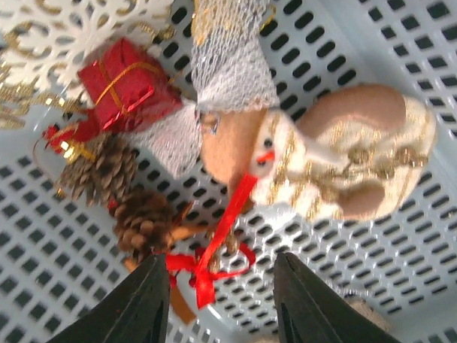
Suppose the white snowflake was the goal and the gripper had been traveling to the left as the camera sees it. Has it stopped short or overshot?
stopped short
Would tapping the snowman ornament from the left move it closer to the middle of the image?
no
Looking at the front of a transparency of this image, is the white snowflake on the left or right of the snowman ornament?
left
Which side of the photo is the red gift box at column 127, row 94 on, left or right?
left
